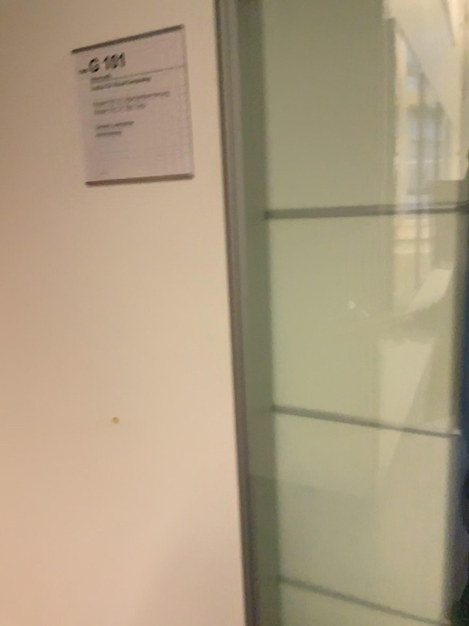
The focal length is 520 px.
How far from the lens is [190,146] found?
0.81 meters

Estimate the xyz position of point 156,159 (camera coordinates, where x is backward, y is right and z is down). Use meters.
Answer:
(-0.84, -0.12, -0.24)

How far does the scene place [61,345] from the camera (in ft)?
3.34

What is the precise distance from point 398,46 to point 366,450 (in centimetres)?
64

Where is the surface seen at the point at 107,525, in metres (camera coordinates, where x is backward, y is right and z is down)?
(-1.06, -0.26, 0.45)

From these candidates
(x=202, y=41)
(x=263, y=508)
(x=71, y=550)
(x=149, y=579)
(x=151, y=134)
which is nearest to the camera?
(x=202, y=41)

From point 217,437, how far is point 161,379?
0.47ft

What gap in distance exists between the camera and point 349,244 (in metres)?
0.84

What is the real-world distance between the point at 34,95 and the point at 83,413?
0.59 m

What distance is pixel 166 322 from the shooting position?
0.90 meters

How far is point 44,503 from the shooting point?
113cm

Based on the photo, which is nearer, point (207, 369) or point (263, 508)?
point (207, 369)

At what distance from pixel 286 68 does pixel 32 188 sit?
19.8 inches

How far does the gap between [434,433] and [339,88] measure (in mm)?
562

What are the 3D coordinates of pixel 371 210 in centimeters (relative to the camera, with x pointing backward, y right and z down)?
(-82, 22, -15)

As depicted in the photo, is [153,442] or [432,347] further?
[153,442]

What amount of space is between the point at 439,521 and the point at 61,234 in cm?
83

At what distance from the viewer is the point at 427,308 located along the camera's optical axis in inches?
31.8

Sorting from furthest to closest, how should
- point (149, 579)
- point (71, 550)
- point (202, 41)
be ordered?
point (71, 550) > point (149, 579) > point (202, 41)

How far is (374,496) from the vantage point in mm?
911

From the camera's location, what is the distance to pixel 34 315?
3.38ft

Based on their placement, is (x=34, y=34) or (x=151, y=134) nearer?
(x=151, y=134)

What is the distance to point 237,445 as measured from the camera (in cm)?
88
